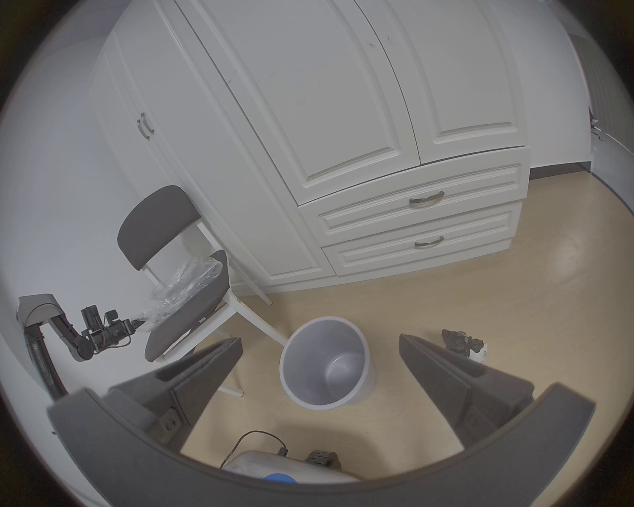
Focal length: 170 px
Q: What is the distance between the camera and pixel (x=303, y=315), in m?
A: 0.791 m
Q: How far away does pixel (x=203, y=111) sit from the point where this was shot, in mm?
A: 370 mm
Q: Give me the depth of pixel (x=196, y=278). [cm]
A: 42.4 cm
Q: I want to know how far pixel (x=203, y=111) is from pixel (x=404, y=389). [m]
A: 1.045 m
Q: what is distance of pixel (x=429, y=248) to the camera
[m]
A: 0.578 m
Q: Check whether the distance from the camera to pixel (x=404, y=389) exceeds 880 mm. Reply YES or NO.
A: NO
